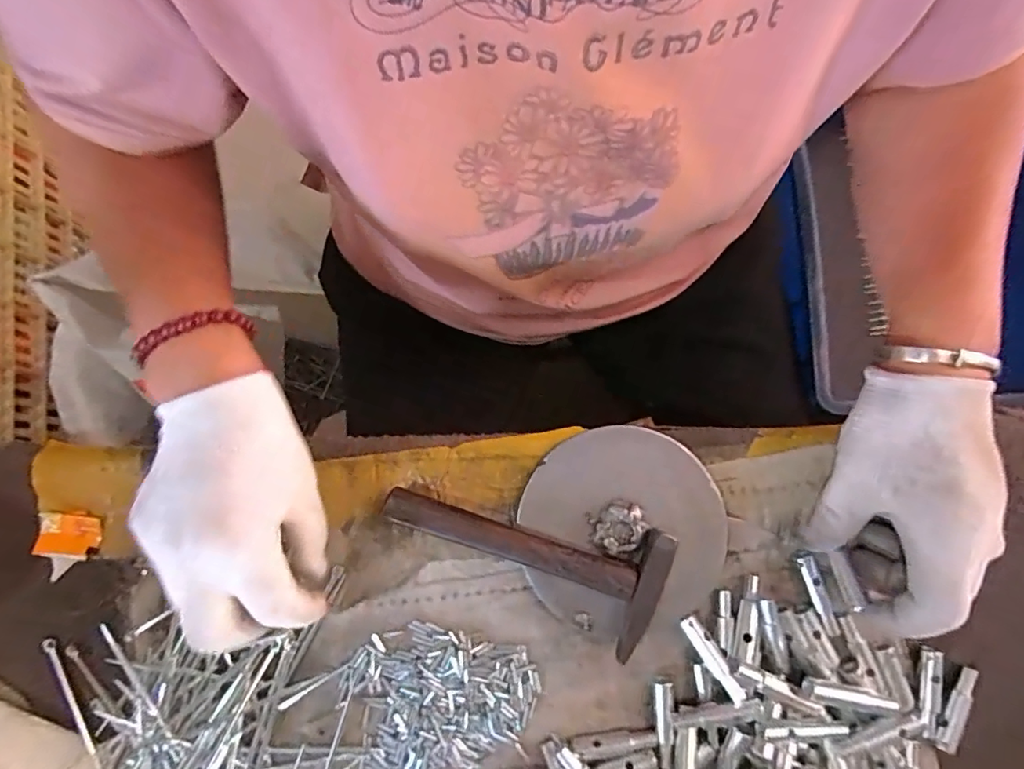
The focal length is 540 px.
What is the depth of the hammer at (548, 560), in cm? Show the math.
Edges: (395, 488), (641, 640)
Real size across the line of sight: about 17.8 cm
Apparent size = sqrt((641 - 395)^2 + (640 - 488)^2) = 289 px
Depth = focal length * real size / apparent size = 540 * 17.8 / 289 = 33.3 cm
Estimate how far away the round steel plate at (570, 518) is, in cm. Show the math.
Edges: (615, 426), (615, 641)
Real size across the line of sight: about 13.3 cm
Apparent size = 641 - 426 = 215 px
Depth = focal length * real size / apparent size = 540 * 13.3 / 215 = 33.4 cm
